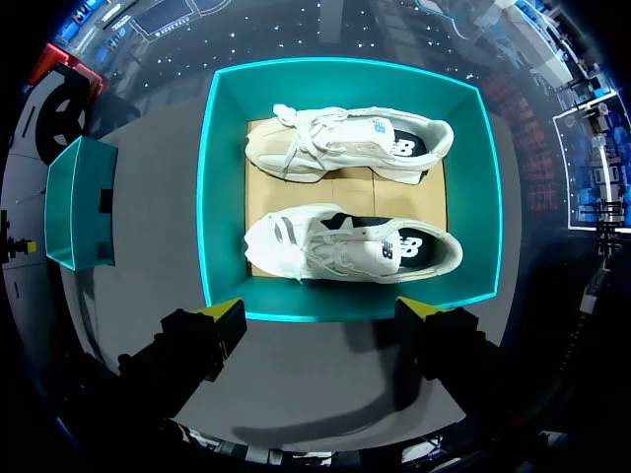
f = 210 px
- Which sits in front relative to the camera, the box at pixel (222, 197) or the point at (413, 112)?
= box at pixel (222, 197)
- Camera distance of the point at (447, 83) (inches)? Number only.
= 7.8
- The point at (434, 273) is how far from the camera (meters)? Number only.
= 0.226
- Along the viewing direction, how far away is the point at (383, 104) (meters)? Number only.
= 0.282
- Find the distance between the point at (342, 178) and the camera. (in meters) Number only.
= 0.329
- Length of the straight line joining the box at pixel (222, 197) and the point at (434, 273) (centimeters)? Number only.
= 28.0
